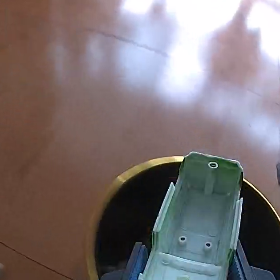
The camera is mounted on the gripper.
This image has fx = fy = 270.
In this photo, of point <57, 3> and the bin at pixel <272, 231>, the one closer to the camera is the bin at pixel <272, 231>.
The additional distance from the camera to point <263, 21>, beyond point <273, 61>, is 34.3cm.
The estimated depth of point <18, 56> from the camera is 83.6cm.
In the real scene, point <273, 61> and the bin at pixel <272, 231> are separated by 109.2cm, point to point.
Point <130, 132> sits 70.2cm from the camera.
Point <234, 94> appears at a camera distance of 90.6cm.
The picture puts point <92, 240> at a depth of 26.3cm.
